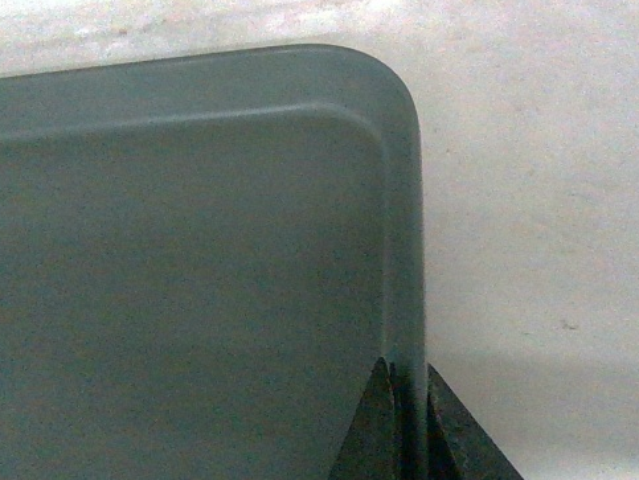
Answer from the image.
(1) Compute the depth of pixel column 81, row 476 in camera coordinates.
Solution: approximately 106mm
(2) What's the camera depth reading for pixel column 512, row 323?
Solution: approximately 114mm
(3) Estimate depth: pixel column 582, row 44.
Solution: approximately 178mm
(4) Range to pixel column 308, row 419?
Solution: approximately 102mm
